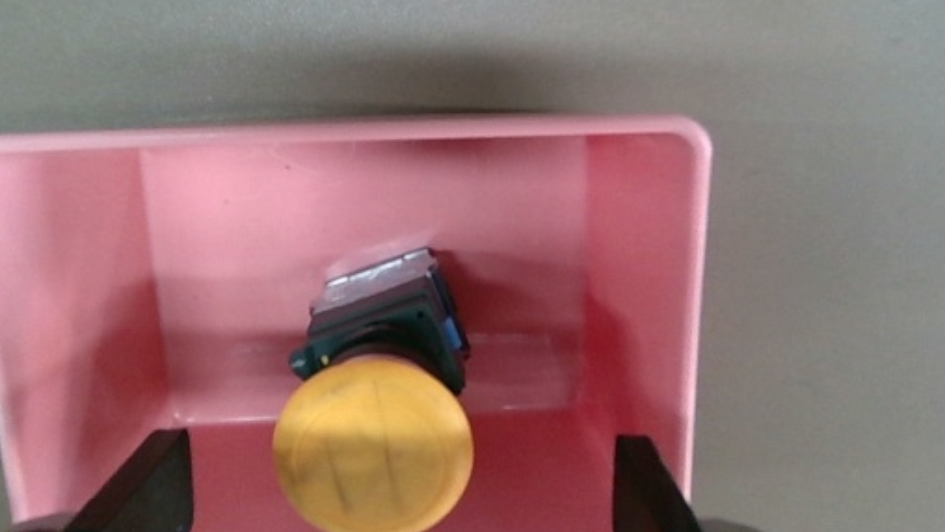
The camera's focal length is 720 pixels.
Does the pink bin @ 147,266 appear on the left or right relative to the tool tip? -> Left, as far as I can tell.
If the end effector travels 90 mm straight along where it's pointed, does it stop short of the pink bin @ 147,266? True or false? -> False
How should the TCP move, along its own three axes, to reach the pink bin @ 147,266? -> Move 76 mm left, 33 mm up and 44 mm forward.
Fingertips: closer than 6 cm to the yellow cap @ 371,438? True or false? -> True
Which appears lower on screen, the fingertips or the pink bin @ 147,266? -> The fingertips are lower in the photo.
